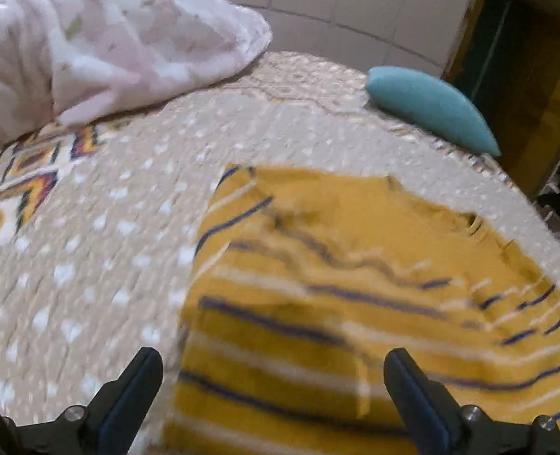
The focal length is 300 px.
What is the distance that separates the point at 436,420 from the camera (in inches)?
2.37

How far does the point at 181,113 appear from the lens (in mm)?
414

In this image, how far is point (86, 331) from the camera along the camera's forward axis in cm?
14.4

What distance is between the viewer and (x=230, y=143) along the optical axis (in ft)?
1.187

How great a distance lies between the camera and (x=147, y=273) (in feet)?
0.620

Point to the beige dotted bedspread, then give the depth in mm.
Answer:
(84, 281), 169 mm

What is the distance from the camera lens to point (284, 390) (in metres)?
0.129

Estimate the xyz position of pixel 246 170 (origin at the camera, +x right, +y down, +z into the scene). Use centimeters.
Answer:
(-3.1, -5.4, 27.6)

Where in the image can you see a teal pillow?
(427, 105)

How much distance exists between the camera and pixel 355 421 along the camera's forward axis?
123 millimetres

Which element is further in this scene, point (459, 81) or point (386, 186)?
point (459, 81)

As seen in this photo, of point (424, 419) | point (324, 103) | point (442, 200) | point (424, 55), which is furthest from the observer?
point (424, 55)

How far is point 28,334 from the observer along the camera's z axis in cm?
12.6

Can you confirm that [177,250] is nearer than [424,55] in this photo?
Yes

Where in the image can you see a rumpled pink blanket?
(60,40)

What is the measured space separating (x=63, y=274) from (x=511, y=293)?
385 mm

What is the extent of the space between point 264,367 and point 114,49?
451 mm

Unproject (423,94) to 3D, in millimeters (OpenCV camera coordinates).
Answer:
(386, -374, 689)

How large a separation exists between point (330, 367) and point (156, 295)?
0.118 meters

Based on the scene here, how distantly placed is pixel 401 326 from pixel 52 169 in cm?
36.8

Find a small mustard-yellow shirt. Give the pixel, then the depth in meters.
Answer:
[374,243], 0.237 meters
